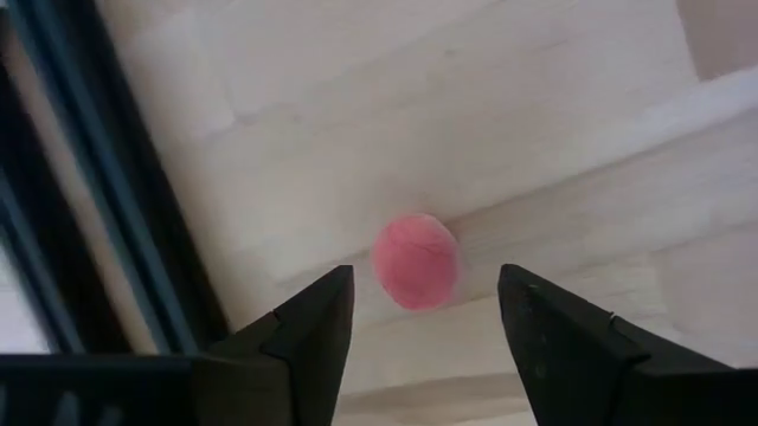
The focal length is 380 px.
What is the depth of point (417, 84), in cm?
13.6
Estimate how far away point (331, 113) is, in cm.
14.4
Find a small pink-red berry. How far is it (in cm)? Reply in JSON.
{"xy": [415, 260], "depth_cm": 12.6}
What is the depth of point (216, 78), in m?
0.152
